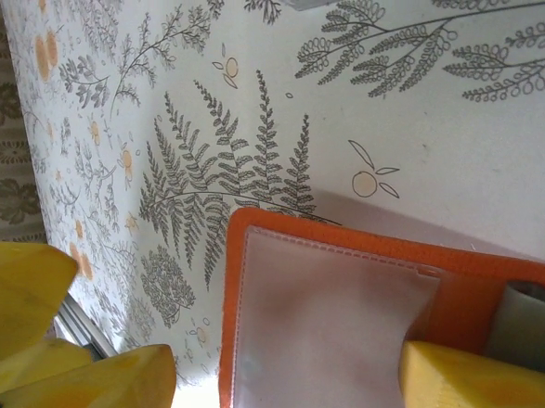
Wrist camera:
Query: Say how the jaws should travel, in their own frame, to arrive at the pocket at [285, 399].
(A) left by 0.0 in, then down by 1.1 in, then forward by 0.4 in
(B) left by 0.0 in, then up by 1.1 in, then forward by 0.4 in
Result: A
